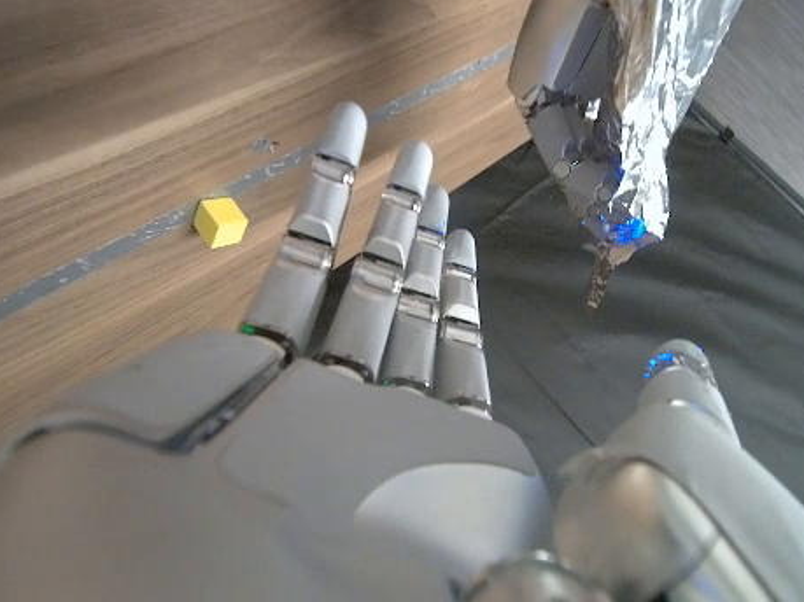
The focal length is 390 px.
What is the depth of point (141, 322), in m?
0.361
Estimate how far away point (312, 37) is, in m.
0.265
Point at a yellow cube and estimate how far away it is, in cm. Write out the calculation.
Pixel: (221, 223)
Edges: (199, 236), (238, 207)
Size in the image = sqrt((238 - 199)**2 + (236 - 207)**2) = 49 px
Actual size ~ 3.7 cm
Depth = focal length * actual size / size in the image = 390 * 3.7 / 49 = 29.4 cm
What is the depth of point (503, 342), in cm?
64.0
